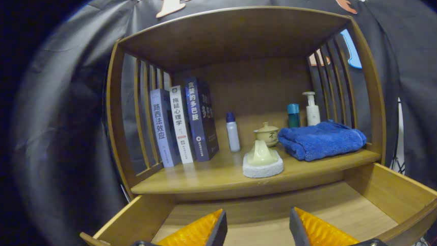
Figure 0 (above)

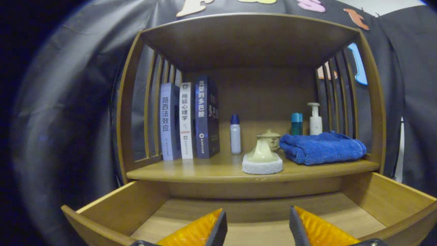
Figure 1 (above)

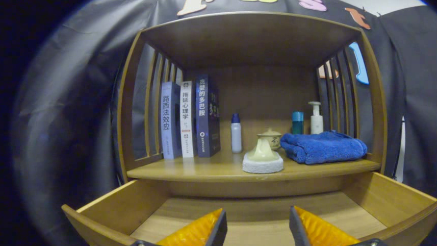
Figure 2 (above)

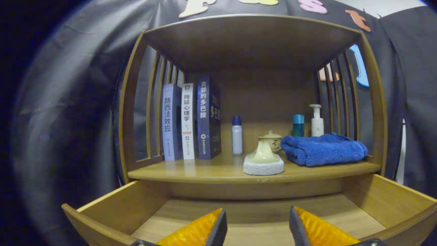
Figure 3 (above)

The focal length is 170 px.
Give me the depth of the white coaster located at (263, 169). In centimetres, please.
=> 25.9
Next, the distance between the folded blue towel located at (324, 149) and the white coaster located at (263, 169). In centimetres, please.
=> 13.8
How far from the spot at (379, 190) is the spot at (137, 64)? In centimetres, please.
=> 60.7
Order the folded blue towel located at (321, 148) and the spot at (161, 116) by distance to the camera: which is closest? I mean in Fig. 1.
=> folded blue towel located at (321, 148)
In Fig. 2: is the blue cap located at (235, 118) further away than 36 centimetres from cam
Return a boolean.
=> true
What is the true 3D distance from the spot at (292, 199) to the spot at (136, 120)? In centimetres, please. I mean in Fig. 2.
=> 67.3
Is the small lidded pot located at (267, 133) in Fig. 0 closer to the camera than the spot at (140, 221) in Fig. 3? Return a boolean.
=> false
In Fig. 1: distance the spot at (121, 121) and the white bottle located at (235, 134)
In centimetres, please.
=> 34.2
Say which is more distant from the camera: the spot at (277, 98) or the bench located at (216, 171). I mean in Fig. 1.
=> spot at (277, 98)
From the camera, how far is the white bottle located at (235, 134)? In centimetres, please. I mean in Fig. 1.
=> 52.3
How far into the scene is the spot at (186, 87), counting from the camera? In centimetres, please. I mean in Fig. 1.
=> 49.2
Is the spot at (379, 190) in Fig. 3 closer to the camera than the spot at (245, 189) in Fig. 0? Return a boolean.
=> true
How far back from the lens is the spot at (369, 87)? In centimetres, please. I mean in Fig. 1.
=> 25.0
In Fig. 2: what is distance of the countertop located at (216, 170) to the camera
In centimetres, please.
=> 31.1
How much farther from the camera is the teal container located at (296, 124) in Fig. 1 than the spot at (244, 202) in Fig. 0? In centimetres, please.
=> 13.4
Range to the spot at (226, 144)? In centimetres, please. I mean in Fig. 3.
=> 62.0
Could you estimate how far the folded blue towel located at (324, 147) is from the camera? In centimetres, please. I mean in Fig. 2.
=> 27.9
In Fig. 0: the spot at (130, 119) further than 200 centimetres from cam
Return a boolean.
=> false
